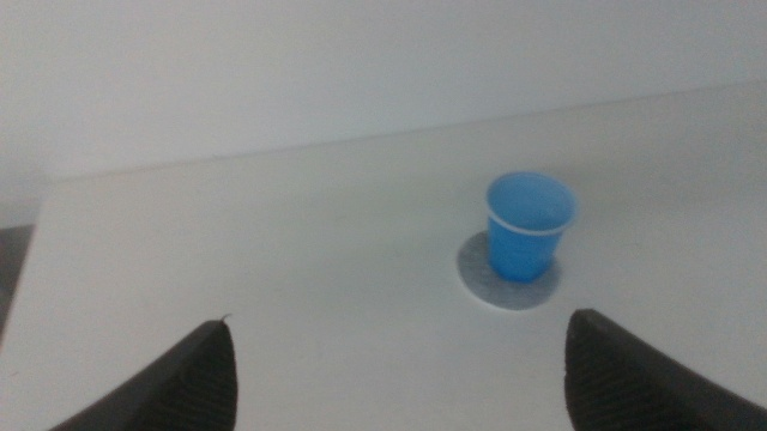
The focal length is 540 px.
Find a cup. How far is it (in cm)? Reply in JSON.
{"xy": [529, 225], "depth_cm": 43.8}
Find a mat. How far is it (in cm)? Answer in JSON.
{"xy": [508, 295], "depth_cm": 44.7}
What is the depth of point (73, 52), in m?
0.477
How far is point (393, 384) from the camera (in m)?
0.398
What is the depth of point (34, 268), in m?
0.491
